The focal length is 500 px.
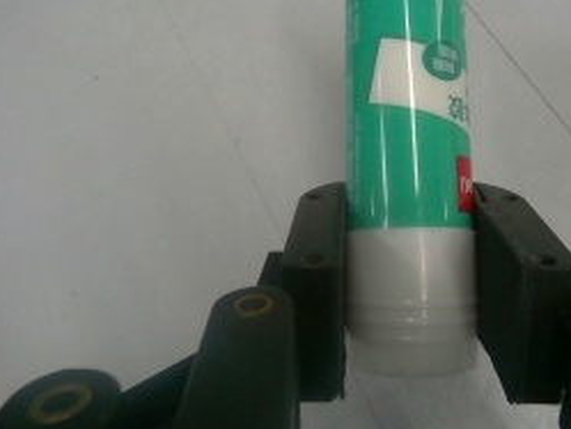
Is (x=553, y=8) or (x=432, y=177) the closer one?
(x=432, y=177)

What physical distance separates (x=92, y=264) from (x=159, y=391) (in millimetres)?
116

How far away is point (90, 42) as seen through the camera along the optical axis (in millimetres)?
199

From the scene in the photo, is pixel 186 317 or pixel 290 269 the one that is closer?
pixel 290 269

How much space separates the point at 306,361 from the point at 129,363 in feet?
0.344

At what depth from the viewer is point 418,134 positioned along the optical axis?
77 mm

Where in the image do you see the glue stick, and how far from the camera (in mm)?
(407,129), 77 mm

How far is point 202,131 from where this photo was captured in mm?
175

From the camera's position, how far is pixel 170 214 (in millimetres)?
171

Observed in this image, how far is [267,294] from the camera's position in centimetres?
7.0

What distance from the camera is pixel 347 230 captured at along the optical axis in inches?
3.33

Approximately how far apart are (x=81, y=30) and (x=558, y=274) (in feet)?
0.643

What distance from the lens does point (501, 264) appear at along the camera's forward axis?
72mm

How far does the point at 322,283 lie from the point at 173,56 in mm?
142

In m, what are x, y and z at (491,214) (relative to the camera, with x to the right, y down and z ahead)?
(0.034, 0.000, 0.077)

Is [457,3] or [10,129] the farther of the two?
[10,129]

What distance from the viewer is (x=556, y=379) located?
0.068 meters

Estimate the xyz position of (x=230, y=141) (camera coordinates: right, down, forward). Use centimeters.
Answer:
(-1.8, -2.5, 17.1)
